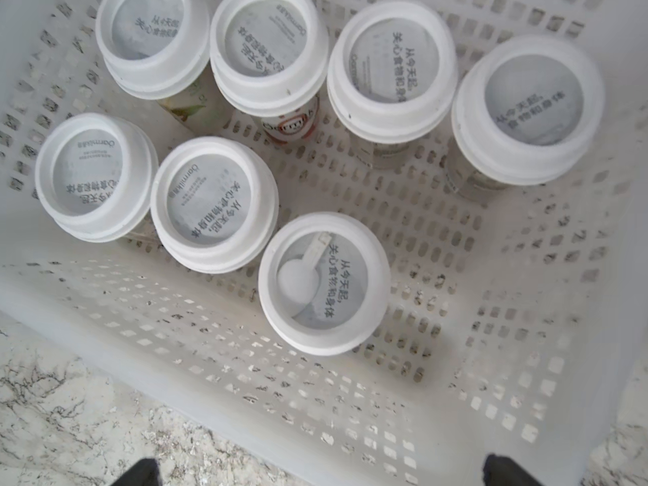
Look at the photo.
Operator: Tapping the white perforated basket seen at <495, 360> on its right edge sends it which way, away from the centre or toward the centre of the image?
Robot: toward the centre
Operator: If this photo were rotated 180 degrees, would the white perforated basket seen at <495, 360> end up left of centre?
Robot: yes
